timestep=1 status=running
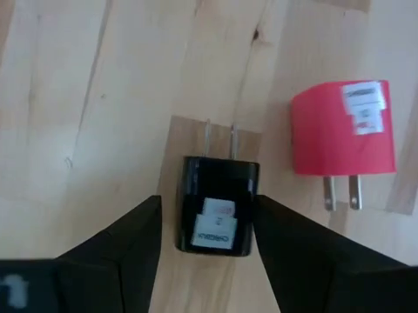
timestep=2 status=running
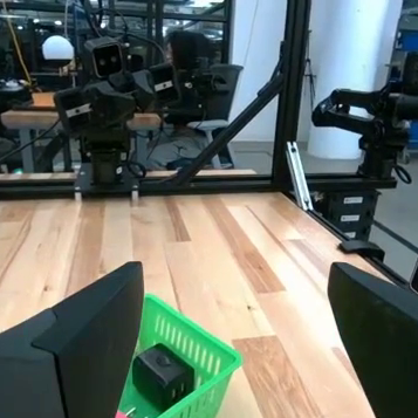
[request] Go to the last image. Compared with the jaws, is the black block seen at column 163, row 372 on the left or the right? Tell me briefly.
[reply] Pretty sure it's left.
